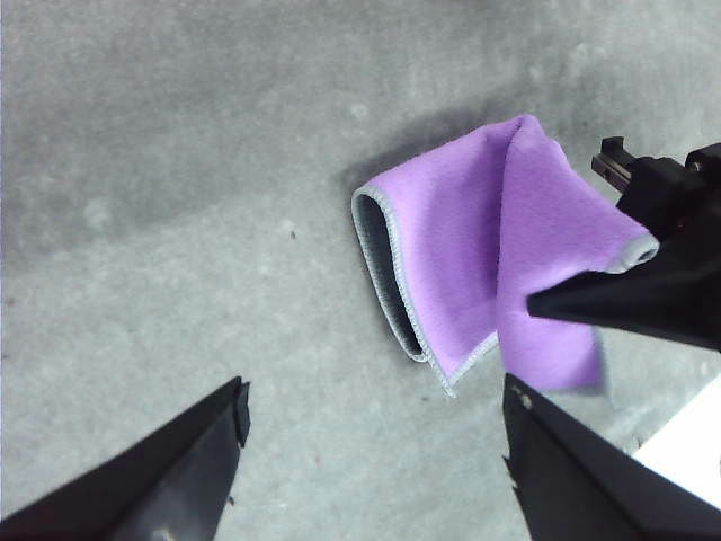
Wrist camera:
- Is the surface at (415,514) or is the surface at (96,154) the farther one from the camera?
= surface at (415,514)
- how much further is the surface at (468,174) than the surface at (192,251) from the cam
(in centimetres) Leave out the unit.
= 4.8
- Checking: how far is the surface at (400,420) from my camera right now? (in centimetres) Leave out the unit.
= 28.4
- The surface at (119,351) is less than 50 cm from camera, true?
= Yes.
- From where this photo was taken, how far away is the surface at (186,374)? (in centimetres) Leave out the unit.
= 22.3
